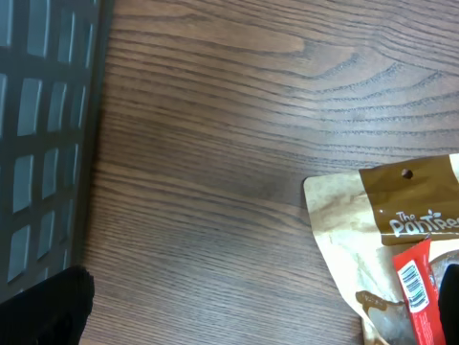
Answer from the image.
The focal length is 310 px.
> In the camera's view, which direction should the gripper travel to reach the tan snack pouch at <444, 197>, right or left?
Right
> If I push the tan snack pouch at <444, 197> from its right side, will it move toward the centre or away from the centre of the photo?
Toward the centre
